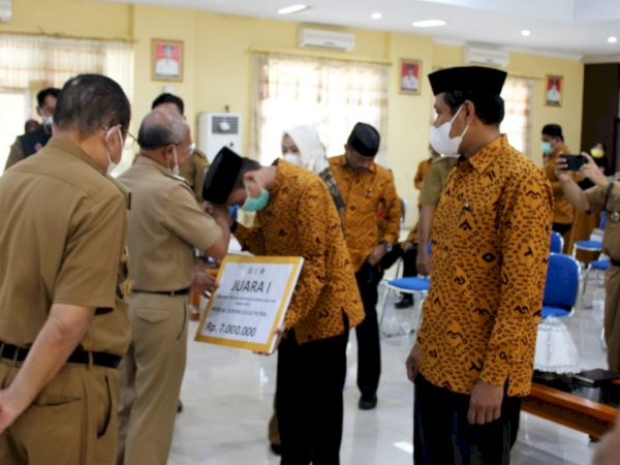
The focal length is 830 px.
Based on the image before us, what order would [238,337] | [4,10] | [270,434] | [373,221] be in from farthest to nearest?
1. [4,10]
2. [373,221]
3. [270,434]
4. [238,337]

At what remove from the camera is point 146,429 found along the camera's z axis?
3184mm

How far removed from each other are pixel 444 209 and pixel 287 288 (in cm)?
72

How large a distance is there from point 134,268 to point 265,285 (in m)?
0.50

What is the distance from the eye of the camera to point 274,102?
12.7 meters

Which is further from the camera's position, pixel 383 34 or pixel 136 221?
pixel 383 34

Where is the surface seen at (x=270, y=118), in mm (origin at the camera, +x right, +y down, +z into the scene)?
(-611, -1752, 12715)

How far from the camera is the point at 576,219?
10.9 metres

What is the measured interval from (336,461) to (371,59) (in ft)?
35.6

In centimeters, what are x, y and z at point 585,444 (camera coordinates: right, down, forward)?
(138, 106, 419)

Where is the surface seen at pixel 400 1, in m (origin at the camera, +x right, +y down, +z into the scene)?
(1.13, -2.89, 10.41)

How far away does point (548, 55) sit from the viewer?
1569 centimetres

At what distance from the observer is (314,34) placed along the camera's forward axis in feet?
41.4

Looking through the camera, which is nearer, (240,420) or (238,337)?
(238,337)

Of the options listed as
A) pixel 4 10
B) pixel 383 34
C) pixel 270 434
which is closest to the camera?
pixel 270 434

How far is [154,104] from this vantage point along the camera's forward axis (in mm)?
5363

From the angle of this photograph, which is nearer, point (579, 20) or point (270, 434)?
point (270, 434)

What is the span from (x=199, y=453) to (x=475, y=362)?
80.5 inches

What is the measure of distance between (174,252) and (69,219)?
1.16 metres

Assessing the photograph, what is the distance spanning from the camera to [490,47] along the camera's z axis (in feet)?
48.6

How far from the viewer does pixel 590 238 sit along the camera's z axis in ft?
34.7

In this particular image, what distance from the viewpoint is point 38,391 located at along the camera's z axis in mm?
1937

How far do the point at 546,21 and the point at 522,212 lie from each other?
1032 cm
